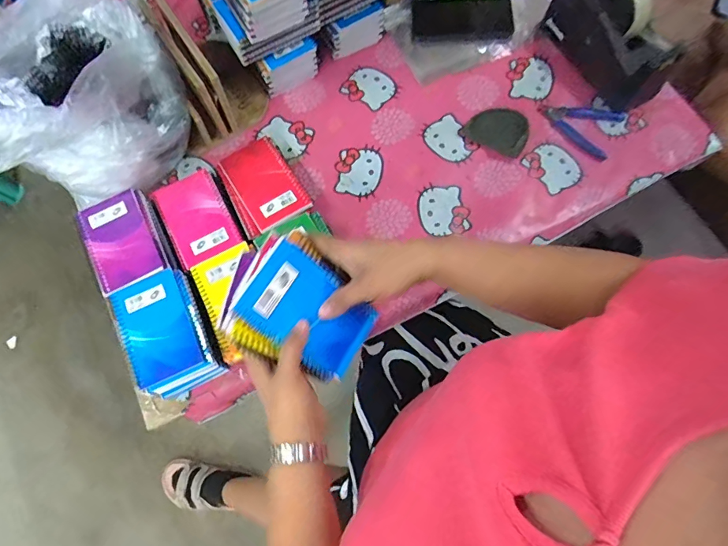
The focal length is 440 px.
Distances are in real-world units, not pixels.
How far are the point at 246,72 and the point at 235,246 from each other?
30.6 cm

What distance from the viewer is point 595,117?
69.6cm

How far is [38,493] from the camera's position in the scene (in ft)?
3.770

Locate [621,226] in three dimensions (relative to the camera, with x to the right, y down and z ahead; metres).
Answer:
(0.710, -0.129, 1.262)

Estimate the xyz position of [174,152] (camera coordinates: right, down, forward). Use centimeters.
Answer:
(-27.8, -17.6, 62.7)

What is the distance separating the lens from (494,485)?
0.258 meters

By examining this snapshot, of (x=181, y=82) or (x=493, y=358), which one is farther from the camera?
(x=181, y=82)

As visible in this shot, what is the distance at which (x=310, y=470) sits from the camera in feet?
1.280

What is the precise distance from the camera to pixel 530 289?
1.401 ft

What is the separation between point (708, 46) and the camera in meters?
1.064

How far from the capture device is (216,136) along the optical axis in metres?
0.666

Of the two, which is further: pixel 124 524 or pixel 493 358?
pixel 124 524

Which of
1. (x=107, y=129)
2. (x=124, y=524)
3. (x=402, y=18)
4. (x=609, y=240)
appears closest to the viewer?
(x=107, y=129)

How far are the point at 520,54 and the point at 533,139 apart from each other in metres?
0.176

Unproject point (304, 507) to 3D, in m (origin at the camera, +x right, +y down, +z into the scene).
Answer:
(-0.051, 0.198, 0.369)

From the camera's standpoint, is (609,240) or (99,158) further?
(609,240)

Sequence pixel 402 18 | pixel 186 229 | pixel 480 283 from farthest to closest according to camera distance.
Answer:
pixel 402 18
pixel 186 229
pixel 480 283

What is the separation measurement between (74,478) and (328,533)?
1.160 m

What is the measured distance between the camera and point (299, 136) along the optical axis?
2.228 ft

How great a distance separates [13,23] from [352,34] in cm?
45.3

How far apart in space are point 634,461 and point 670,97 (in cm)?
68.1

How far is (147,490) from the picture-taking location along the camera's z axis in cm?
117.8

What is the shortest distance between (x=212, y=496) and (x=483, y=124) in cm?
106.3
